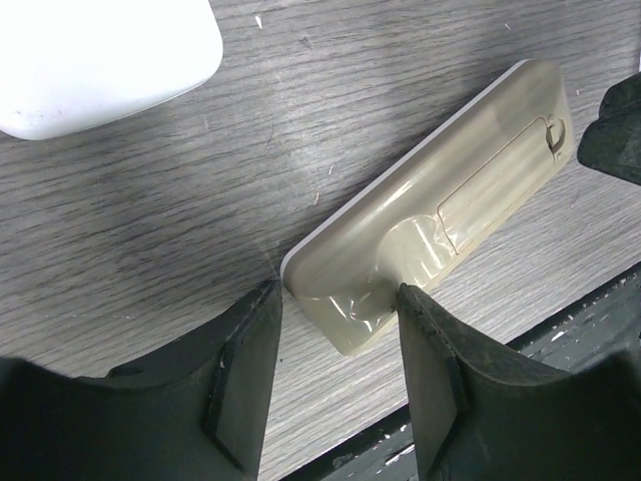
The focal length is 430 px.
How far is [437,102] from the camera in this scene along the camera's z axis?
0.521 ft

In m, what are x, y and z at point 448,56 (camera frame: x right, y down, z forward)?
(0.047, -0.067, 0.155)

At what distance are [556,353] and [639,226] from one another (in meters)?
0.095

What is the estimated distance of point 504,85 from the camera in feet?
0.512

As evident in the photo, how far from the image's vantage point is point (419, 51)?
14.9 centimetres

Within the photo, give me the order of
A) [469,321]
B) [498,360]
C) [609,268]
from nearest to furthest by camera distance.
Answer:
[498,360] → [469,321] → [609,268]

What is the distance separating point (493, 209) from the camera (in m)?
0.157

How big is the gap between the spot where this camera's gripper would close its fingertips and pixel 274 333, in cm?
2.6

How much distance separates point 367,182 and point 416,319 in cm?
6.5

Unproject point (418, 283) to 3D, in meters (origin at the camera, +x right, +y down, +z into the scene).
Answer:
(0.034, 0.015, 0.150)

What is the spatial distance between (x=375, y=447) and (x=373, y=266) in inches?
4.47

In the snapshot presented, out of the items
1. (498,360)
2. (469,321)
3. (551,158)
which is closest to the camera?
(498,360)

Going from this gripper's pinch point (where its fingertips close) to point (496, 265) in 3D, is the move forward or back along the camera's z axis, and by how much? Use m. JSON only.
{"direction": "forward", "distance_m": 0.056}

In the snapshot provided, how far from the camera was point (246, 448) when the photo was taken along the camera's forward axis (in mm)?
100

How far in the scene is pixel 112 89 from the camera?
99 millimetres

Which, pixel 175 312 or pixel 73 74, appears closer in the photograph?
pixel 73 74

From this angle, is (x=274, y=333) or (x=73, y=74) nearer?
(x=73, y=74)

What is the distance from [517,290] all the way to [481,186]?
9.2cm

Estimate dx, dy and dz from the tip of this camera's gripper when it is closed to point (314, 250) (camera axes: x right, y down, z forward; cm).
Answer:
(-0.7, -1.6, -1.1)

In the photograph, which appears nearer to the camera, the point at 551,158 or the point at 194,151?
the point at 194,151

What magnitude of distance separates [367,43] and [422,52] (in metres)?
0.023

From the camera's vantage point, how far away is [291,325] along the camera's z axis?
162 millimetres

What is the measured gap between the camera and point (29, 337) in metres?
0.123

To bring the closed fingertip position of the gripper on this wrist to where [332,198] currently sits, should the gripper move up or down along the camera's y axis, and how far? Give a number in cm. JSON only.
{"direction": "up", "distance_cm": 3.3}

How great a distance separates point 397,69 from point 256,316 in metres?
0.096

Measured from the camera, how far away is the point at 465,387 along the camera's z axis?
0.214ft

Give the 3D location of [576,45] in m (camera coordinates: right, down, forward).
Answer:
(0.112, -0.086, 0.182)
